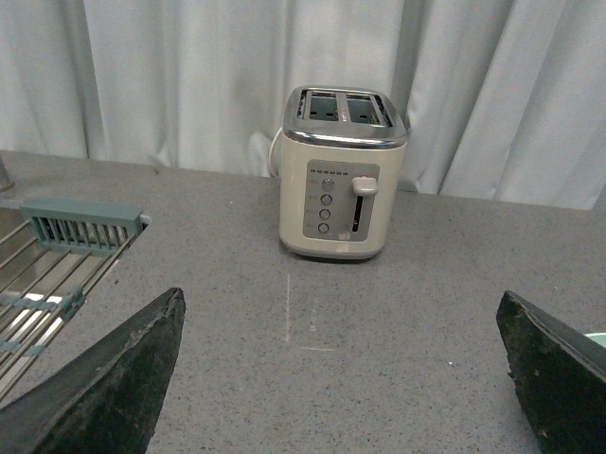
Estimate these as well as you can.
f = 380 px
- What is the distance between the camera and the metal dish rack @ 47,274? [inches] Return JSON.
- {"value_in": 22.1}
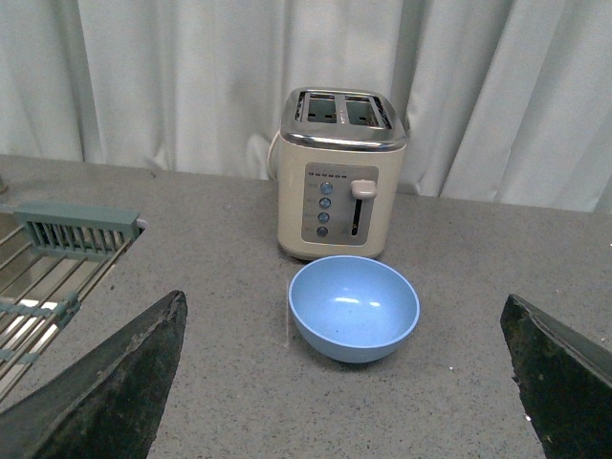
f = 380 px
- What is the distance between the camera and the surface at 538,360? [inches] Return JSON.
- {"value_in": 3.3}
